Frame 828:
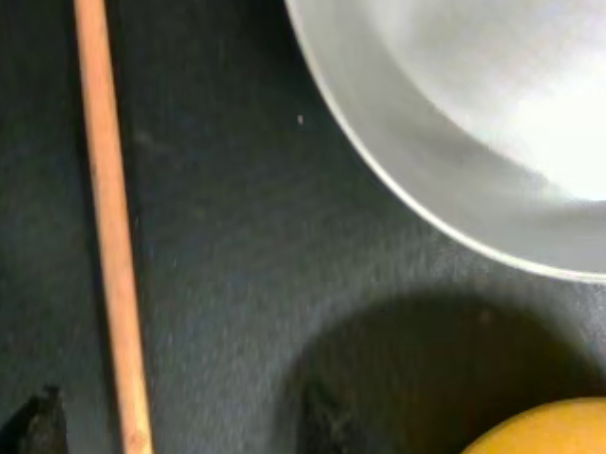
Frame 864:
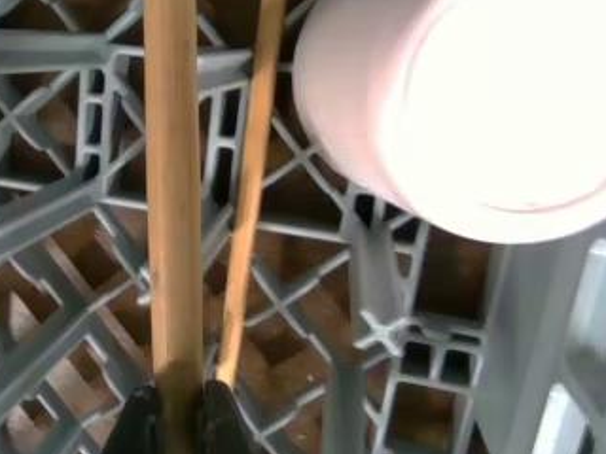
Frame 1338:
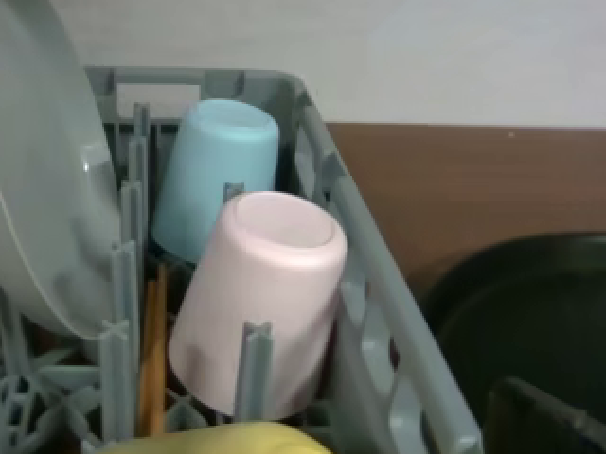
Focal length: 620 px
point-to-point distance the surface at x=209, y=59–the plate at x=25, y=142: 12.1 in
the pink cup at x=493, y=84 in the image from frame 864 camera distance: 4.6 in
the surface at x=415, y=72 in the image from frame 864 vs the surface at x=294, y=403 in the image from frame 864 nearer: The surface at x=415, y=72 in the image from frame 864
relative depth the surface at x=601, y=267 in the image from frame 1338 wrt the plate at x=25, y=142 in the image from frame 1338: 6.1 in
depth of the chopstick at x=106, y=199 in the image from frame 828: 5.6 in
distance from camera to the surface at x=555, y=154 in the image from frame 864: 4.8 in
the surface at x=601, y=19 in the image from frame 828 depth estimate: 6.6 in
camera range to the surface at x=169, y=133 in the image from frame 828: 5.7 in
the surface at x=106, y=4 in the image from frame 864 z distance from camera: 8.5 in
